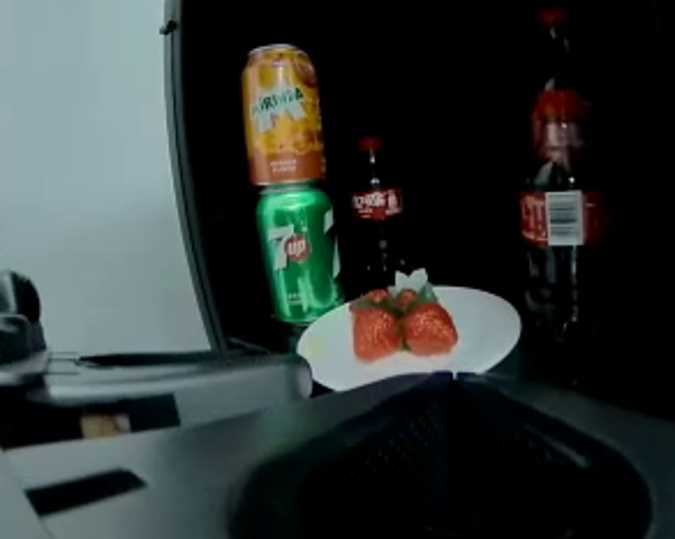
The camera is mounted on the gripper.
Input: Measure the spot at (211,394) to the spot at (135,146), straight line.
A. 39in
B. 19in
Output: B
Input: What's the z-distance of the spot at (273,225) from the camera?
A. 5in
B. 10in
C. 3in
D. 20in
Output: B
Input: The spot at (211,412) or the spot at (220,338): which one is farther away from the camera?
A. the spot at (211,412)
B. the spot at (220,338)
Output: B
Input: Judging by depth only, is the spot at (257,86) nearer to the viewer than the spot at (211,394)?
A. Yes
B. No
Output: B
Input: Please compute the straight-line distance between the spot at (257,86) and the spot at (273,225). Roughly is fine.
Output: 4in
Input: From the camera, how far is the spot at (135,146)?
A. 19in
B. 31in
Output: A
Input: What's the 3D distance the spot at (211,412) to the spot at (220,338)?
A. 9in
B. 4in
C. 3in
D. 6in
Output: D
